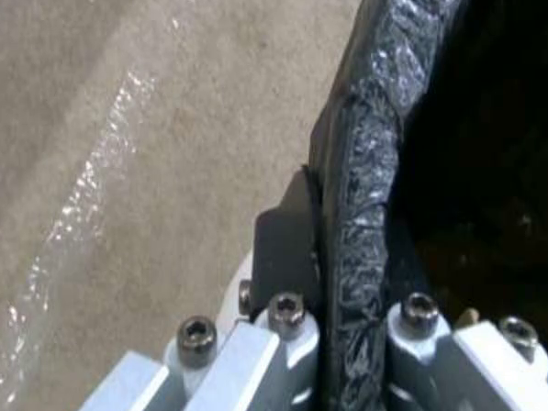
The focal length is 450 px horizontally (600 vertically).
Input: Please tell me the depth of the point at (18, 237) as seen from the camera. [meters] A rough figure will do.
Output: approx. 0.50 m
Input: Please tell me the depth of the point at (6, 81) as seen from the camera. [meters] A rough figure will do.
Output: approx. 0.56 m
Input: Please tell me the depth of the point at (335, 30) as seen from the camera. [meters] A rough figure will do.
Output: approx. 0.83 m
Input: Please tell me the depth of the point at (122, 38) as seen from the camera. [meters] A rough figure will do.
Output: approx. 0.65 m
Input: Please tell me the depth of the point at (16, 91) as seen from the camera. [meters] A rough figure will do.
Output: approx. 0.56 m
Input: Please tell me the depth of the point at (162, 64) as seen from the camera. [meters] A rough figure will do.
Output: approx. 0.65 m
